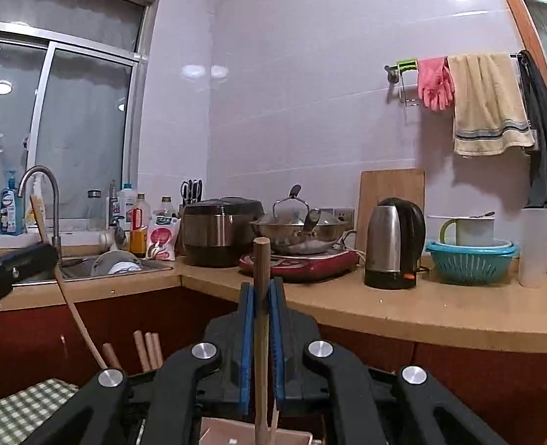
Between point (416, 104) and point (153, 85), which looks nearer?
point (416, 104)

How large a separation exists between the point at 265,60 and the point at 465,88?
3.376 feet

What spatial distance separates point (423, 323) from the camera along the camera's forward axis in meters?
0.481

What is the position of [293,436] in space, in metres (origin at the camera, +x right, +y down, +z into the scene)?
(0.024, 0.237, 0.274)

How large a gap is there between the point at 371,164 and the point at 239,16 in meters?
1.290

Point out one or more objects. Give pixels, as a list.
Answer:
- green checked tablecloth [7, 409]

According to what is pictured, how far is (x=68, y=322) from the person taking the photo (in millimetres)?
634

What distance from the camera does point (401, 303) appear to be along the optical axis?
61.3cm

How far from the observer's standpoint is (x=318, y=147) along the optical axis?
1272mm

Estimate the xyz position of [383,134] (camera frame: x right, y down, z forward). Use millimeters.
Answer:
(431, -338, 1092)

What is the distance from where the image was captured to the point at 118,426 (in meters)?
0.053

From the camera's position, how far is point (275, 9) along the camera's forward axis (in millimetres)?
1388

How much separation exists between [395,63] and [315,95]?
0.394 m

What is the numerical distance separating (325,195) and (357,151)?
0.227 metres

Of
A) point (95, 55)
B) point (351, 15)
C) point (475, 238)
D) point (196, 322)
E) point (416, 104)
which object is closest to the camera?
point (475, 238)

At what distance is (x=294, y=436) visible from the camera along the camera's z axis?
0.895 ft

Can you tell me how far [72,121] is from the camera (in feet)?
4.168

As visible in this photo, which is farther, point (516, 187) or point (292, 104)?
point (292, 104)
